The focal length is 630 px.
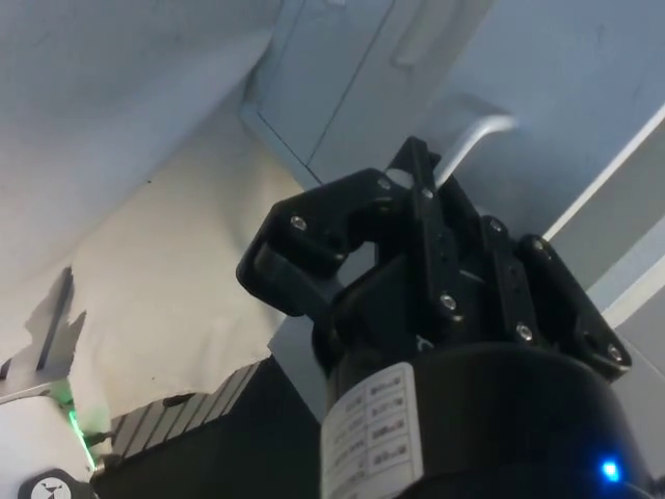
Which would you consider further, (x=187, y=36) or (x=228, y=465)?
(x=228, y=465)

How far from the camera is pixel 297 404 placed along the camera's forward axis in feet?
3.883

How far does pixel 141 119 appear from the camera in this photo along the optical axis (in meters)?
0.501

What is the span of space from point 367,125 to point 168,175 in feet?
0.675

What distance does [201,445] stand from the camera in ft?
3.737

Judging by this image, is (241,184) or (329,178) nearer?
(329,178)

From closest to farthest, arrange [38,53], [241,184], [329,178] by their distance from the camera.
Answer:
[38,53] < [329,178] < [241,184]

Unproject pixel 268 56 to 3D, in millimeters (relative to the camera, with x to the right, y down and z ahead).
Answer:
(-56, -173, 539)

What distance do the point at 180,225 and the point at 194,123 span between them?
154 millimetres

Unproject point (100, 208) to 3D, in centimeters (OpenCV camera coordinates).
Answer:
(-19.8, -4.4, 53.7)

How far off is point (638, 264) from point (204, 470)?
932 mm

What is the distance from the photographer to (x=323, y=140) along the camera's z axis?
51.5 centimetres

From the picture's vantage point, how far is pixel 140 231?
618 mm

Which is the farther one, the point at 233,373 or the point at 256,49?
the point at 233,373

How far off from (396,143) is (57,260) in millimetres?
316

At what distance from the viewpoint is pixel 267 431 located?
1.168 meters

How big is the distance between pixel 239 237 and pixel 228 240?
0.015 m

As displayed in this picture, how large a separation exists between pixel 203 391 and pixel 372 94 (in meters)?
0.648

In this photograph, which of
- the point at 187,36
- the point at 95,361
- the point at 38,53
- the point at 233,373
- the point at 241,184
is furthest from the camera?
the point at 233,373

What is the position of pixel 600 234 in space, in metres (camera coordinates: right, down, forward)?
(0.154, -0.015, 0.369)

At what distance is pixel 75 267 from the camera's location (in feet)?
1.928

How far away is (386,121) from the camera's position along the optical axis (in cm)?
46.8

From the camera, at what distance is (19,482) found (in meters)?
0.627
